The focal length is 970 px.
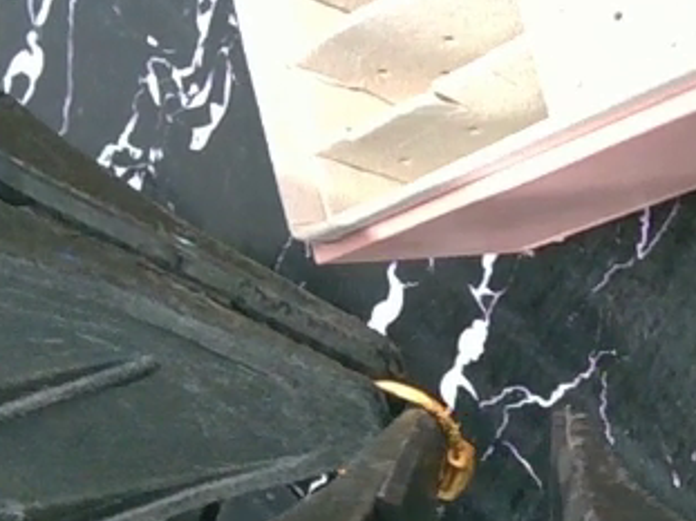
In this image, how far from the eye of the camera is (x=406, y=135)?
199mm

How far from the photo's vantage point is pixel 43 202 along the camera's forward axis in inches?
5.86

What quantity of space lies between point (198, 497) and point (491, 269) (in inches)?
5.75

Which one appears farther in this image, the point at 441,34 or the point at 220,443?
the point at 441,34

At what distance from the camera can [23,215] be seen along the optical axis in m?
0.142

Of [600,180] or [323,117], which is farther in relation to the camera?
[323,117]

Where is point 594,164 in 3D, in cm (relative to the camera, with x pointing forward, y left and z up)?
(17.3, -4.5, 1.8)

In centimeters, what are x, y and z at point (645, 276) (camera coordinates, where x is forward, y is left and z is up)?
(24.1, -7.6, -0.4)

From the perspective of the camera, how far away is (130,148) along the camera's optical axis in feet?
1.308

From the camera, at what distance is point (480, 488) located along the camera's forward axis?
0.930 ft

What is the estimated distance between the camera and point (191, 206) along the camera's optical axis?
37.4 cm

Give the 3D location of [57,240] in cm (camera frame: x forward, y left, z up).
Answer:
(14.1, 3.8, 0.2)

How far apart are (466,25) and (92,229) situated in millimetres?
87

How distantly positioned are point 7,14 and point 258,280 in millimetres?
348

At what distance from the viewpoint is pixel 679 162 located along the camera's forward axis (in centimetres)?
18.8

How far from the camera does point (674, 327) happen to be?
0.775 feet

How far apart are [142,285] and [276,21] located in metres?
0.095

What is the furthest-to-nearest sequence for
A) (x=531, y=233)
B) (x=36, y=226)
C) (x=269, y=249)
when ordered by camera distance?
(x=269, y=249) → (x=531, y=233) → (x=36, y=226)

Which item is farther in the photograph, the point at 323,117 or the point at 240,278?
the point at 323,117

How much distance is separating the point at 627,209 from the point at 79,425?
0.465ft

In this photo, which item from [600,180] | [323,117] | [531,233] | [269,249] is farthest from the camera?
[269,249]

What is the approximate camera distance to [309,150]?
0.211 m
